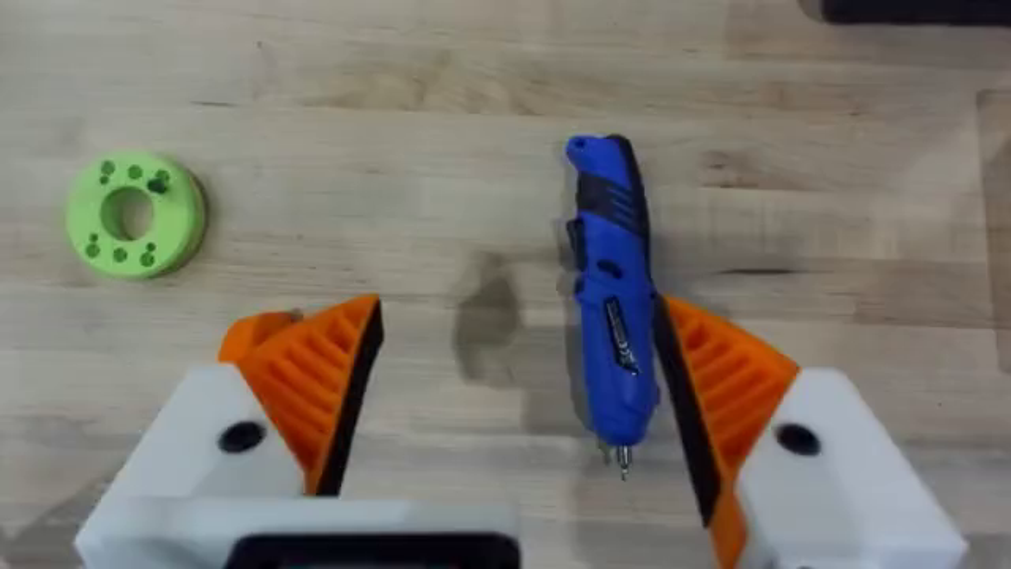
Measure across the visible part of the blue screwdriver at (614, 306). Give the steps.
Real size ≈ 23.4 cm
Endpoints: (600, 137), (628, 471)
Apparent size = sqrt((628 - 600)^2 + (471 - 137)^2) = 335 px
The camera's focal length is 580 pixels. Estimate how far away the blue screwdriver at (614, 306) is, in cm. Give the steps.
Distance from the camera = focal length * real size / apparent size = 580 * 23.4 / 335 = 40.5 cm
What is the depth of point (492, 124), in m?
0.419
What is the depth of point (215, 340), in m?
0.418
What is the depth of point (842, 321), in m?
0.416
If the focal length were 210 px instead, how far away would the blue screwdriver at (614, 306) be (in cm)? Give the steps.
Distance from the camera = focal length * real size / apparent size = 210 * 23.4 / 335 = 14.7 cm
